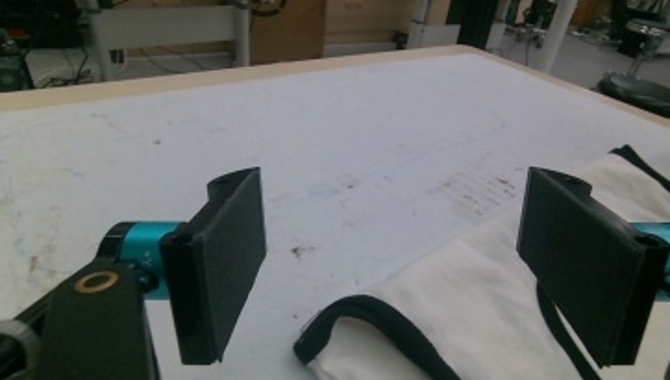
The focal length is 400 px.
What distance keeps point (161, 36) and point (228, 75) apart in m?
1.438

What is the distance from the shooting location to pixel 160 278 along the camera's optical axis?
0.080 m

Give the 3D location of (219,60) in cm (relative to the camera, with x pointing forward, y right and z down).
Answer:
(208.7, -58.8, -66.2)

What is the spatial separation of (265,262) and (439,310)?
3.72 inches

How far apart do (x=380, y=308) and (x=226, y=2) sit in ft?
6.257

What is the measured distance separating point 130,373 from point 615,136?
506 millimetres

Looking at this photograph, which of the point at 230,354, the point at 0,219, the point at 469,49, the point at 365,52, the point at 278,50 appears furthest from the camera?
the point at 365,52

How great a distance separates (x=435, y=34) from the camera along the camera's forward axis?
213.9 centimetres

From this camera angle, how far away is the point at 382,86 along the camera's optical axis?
0.463 m

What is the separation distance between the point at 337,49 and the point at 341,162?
251.8cm

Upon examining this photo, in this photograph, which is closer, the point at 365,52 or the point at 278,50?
the point at 278,50

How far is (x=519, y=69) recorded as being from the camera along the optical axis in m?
0.597

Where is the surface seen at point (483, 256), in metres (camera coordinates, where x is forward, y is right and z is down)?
(0.237, 0.090, 0.040)

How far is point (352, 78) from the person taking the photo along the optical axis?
18.57 inches

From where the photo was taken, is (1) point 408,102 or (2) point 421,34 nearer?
(1) point 408,102

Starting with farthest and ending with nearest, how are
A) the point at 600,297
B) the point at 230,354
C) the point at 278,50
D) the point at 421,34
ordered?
the point at 278,50, the point at 421,34, the point at 230,354, the point at 600,297

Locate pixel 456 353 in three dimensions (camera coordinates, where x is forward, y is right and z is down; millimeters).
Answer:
(181, 56, 75)

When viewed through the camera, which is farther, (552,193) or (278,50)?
(278,50)

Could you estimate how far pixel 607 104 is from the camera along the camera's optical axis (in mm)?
510

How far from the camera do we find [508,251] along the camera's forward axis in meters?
0.244

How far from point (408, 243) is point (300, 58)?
232.9cm

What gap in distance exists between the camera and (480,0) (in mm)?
1297

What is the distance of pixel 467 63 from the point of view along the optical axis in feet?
1.926
